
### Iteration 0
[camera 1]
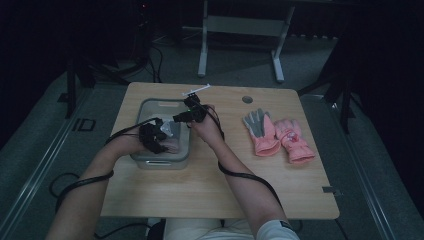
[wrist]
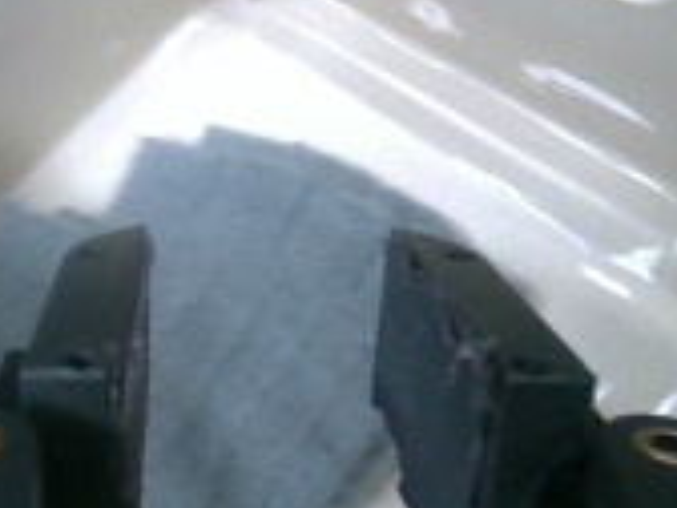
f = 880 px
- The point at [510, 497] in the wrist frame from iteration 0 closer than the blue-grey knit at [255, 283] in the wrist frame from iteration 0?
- yes

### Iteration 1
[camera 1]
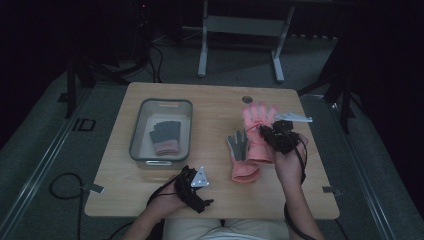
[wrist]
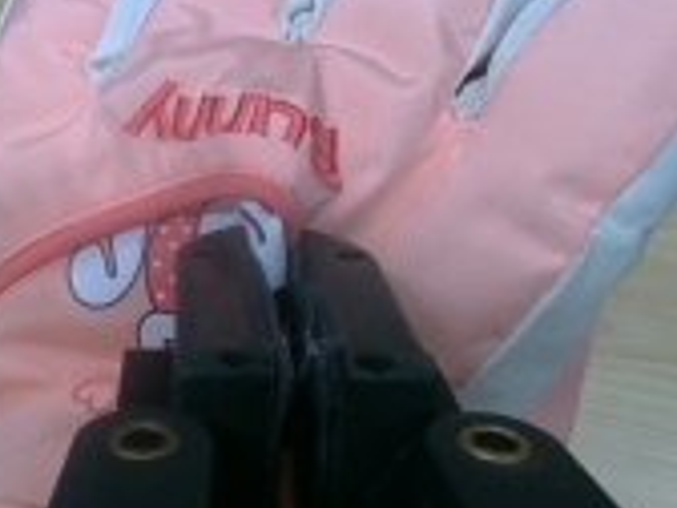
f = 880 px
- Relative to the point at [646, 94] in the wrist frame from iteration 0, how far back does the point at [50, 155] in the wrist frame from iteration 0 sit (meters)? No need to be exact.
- approximately 0.05m
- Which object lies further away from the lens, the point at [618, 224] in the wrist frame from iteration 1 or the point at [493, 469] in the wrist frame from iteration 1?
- the point at [618, 224] in the wrist frame from iteration 1
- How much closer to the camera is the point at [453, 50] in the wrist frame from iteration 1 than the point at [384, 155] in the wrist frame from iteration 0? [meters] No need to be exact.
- 0.10m
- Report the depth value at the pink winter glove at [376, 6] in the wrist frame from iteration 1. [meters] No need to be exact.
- approximately 0.14m
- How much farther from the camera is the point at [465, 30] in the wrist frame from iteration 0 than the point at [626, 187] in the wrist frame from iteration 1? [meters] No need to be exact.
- 0.11m
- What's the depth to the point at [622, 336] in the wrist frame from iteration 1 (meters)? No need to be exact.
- approximately 0.32m
